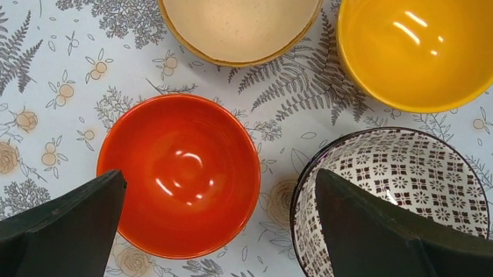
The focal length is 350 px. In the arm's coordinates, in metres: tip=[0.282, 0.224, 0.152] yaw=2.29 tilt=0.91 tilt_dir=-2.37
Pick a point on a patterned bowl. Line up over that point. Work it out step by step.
Patterned bowl: at (402, 165)
Where the gripper would land: (231, 164)
Offset right in the image ≈ 0.119 m
Offset up in the image ≈ 0.001 m
Image right, in the arm's axes = (cos(yaw), sin(yaw)) = (cos(2.29), sin(2.29)) = (-0.659, 0.752)
Image up, in the arm's axes = (-sin(yaw), cos(yaw)) = (-0.752, -0.659)
Move = offset right × image right + offset up × image up = 0.119 × (-0.659, 0.752) + 0.001 × (-0.752, -0.659) = (-0.079, 0.089) m
Target = tip + move = (0.282, 0.224) + (-0.079, 0.089) = (0.203, 0.313) m
Distance to move = √((-0.079)² + 0.089²) = 0.119 m
Already lined up (within 0.02 m)? 0.119 ≥ 0.02, so no
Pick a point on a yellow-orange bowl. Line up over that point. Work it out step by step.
Yellow-orange bowl: at (419, 33)
Where the gripper would land: (231, 164)
Offset right in the image ≈ 0.139 m
Offset up in the image ≈ 0.096 m
Image right, in the arm's axes = (cos(yaw), sin(yaw)) = (cos(2.29), sin(2.29)) = (-0.659, 0.752)
Image up, in the arm's axes = (-sin(yaw), cos(yaw)) = (-0.752, -0.659)
Move = offset right × image right + offset up × image up = 0.139 × (-0.659, 0.752) + 0.096 × (-0.752, -0.659) = (-0.164, 0.041) m
Target = tip + move = (0.282, 0.224) + (-0.164, 0.041) = (0.118, 0.265) m
Distance to move = √((-0.164)² + 0.041²) = 0.169 m
Already lined up (within 0.02 m)? 0.169 ≥ 0.02, so no
